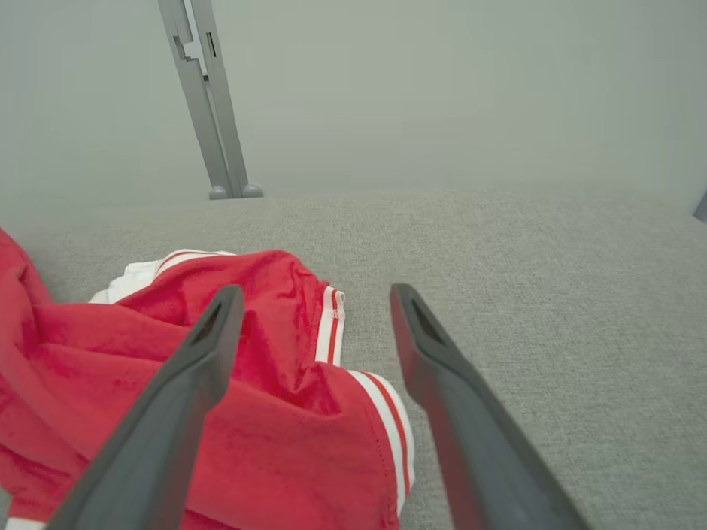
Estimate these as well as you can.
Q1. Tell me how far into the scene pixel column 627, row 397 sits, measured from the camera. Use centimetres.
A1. Maybe 21.5 cm.

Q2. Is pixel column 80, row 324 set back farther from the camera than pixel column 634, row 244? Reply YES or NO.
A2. NO

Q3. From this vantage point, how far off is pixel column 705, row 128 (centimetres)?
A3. It's about 72.8 cm away.

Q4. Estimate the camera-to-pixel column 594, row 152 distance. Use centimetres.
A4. Pixel column 594, row 152 sits about 73.8 cm away.

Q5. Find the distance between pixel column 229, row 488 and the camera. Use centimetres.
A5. Maybe 14.4 cm.

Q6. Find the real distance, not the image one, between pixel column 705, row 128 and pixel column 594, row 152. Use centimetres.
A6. Looks like 19.6 cm.

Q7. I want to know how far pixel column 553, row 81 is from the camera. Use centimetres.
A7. 65.0 cm.

